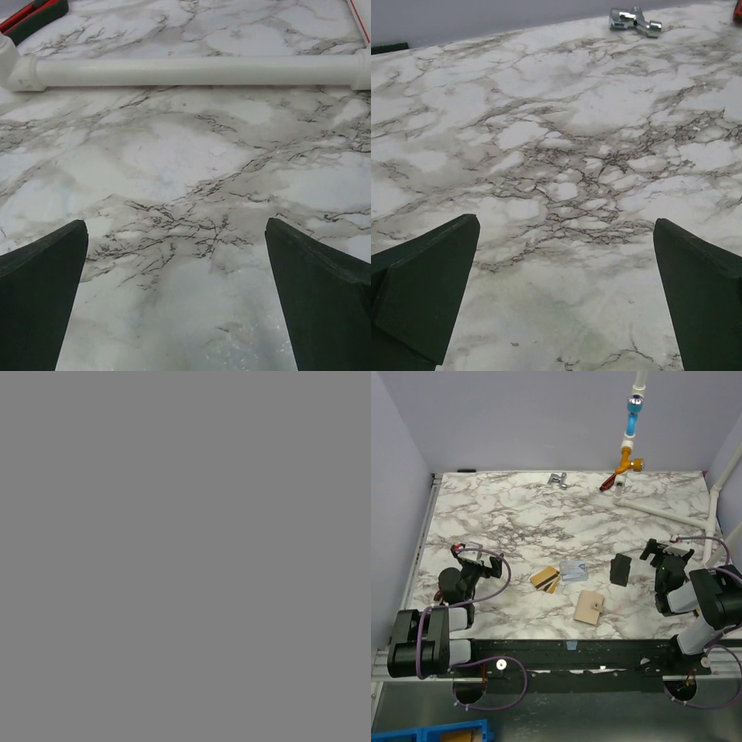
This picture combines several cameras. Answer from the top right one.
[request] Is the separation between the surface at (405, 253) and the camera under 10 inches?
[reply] yes
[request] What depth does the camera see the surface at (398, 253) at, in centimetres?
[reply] about 9.8 centimetres
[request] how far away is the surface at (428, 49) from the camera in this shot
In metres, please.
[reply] about 0.484 metres
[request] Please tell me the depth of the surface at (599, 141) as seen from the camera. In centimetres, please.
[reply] about 33.5 centimetres
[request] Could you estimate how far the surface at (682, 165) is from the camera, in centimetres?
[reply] about 30.5 centimetres
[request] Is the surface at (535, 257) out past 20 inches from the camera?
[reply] no
